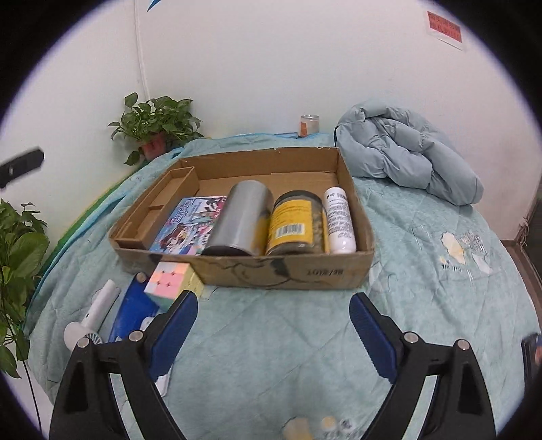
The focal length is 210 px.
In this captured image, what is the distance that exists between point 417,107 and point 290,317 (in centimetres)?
111.1

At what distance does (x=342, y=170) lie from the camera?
420mm

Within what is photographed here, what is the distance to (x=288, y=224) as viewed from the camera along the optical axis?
0.841ft

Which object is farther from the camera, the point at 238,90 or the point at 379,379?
the point at 238,90

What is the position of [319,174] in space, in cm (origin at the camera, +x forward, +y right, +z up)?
(51.0, 11.8, 14.8)

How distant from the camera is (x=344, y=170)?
0.41m

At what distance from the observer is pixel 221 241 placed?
24.9 centimetres

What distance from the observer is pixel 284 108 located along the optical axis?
86.9 cm

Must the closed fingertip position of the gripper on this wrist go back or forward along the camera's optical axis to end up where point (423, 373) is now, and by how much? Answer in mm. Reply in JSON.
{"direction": "back", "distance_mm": 87}

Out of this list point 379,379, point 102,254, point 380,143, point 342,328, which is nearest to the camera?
point 379,379

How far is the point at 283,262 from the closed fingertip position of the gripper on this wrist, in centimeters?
11.3

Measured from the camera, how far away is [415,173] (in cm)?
40.4

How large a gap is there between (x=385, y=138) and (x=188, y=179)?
51.7cm

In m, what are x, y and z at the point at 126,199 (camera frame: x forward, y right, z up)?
(0.501, -0.437, 0.098)

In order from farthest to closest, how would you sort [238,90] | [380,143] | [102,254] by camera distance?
[238,90] > [380,143] > [102,254]

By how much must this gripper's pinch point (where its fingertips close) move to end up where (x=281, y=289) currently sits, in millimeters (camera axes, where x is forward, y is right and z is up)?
(154, 10, -44)

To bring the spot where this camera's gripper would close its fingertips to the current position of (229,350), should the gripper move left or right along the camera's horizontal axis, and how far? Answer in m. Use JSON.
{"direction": "left", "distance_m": 0.055}

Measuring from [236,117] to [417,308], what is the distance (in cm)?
105.3

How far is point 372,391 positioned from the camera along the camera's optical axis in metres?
0.16

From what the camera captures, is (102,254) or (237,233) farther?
(102,254)

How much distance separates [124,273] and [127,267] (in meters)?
0.04

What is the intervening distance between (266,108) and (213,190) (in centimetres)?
61.7

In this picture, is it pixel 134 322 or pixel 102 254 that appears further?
pixel 102 254

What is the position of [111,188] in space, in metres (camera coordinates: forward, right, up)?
(0.784, -0.803, 0.218)

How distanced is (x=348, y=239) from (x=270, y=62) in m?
0.91

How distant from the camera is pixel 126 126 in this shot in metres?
0.70

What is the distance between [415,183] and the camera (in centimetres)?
42.0
